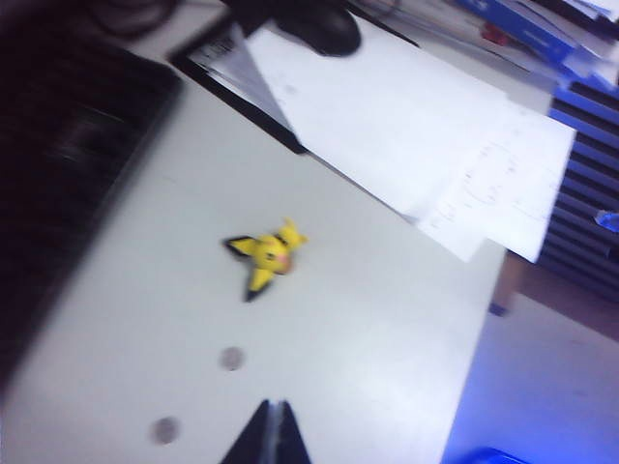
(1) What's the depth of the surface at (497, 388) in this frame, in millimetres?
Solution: It's roughly 1090 mm from the lens.
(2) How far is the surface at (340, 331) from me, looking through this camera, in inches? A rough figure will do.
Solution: Roughly 15 in from the viewpoint.
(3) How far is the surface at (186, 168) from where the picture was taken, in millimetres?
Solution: Maybe 445 mm.
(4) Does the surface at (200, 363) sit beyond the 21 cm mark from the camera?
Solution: Yes
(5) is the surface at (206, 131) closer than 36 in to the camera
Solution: Yes
